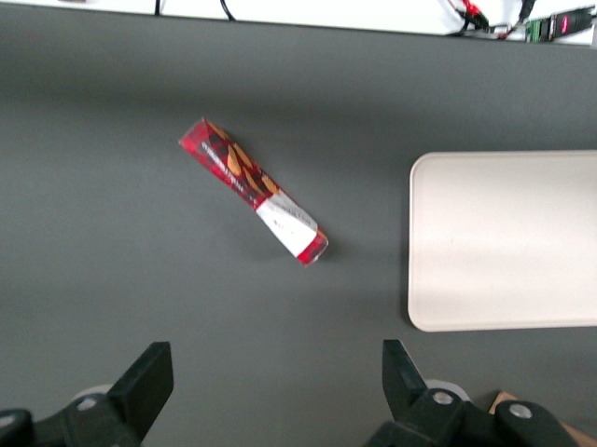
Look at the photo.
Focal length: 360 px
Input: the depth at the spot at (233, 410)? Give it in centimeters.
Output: 56.5 cm.
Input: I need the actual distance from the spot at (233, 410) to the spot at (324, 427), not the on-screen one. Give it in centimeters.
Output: 14.6 cm.
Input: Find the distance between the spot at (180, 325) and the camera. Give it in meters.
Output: 0.549 m.
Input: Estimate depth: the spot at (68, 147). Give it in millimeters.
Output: 516 mm.
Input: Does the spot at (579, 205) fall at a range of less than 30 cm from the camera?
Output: No.
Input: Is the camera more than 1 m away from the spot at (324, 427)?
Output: No.
